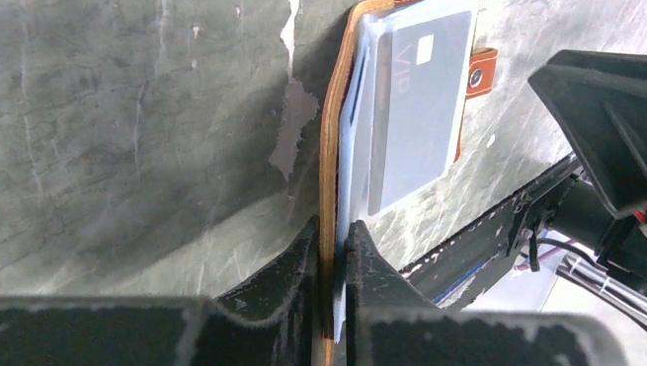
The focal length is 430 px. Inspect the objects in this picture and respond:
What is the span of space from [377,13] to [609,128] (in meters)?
0.128

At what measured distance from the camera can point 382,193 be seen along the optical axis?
7.64 inches

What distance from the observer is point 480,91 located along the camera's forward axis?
22.2cm

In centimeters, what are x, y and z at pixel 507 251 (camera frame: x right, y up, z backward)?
(18.5, -6.9, -41.7)

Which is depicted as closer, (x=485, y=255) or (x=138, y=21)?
(x=138, y=21)

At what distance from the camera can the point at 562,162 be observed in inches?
17.08

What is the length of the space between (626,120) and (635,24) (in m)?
0.309

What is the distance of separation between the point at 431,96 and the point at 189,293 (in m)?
0.124

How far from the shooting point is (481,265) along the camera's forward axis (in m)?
0.386

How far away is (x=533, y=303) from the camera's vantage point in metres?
0.749

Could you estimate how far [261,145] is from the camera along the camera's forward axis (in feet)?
0.487

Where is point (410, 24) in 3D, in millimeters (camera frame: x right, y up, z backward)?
(32, 58, -153)

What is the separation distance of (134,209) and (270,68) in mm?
59

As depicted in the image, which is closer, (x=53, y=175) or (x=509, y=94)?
(x=53, y=175)

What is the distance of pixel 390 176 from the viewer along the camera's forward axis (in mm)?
190

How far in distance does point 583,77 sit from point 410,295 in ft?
0.538

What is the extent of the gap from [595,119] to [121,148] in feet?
0.653

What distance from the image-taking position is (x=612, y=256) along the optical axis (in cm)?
38.4

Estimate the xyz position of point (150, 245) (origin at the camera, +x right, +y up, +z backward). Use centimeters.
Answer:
(-5.4, -1.9, -13.8)

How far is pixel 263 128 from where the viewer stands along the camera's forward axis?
145mm

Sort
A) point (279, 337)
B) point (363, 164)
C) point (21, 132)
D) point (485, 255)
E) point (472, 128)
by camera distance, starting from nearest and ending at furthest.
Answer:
point (279, 337) < point (21, 132) < point (363, 164) < point (472, 128) < point (485, 255)

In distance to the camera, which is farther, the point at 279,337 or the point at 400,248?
the point at 400,248

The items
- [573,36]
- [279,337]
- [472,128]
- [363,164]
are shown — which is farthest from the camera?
[573,36]
